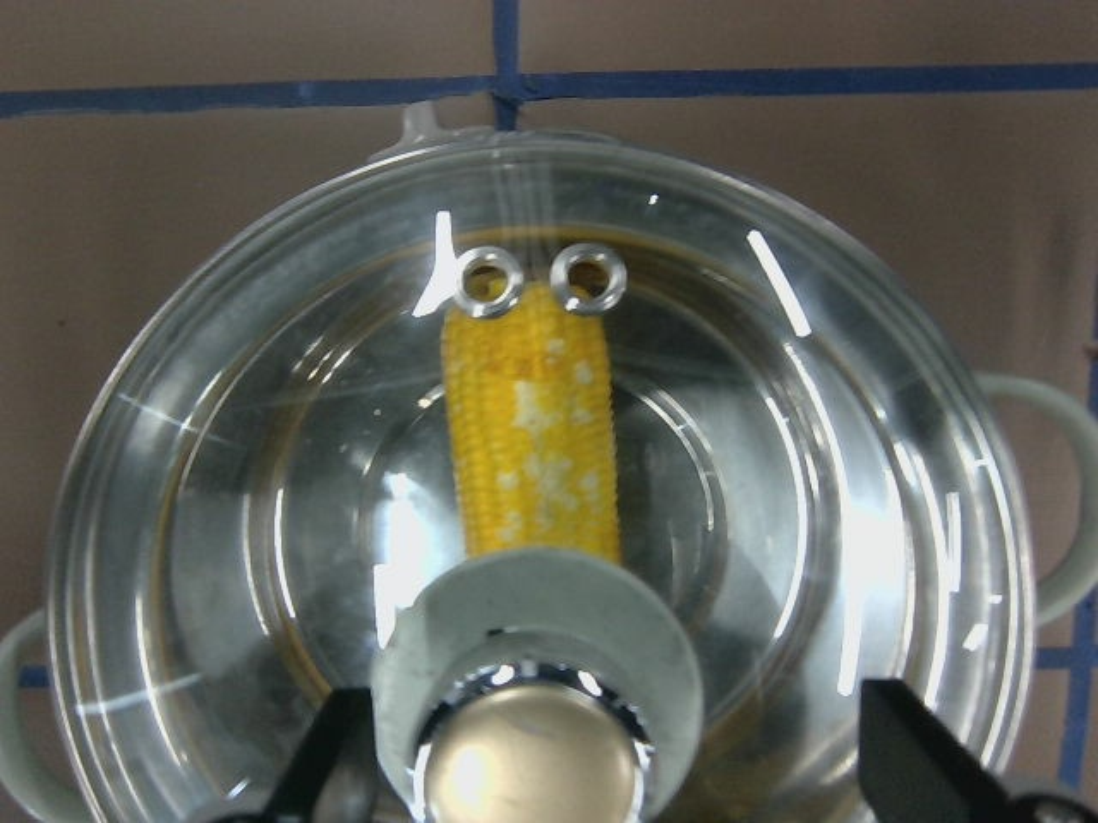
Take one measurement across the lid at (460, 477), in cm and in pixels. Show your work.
True size ≈ 23.2 cm
Endpoints: (69, 477), (1013, 477)
Apparent size = 1013 - 69 = 944 px
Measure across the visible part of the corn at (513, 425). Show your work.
True size ≈ 4.9 cm
Endpoints: (450, 429), (611, 419)
Apparent size = sqrt((611 - 450)^2 + (429 - 419)^2) = 161 px
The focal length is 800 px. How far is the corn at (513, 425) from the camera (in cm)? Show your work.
Distance from the camera = focal length * true size / apparent size = 800 * 4.9 / 161 = 24.3 cm
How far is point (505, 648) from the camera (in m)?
0.149
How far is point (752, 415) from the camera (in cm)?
27.7
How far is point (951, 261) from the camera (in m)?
0.317
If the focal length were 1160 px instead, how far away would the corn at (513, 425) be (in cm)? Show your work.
Distance from the camera = focal length * true size / apparent size = 1160 * 4.9 / 161 = 35.3 cm
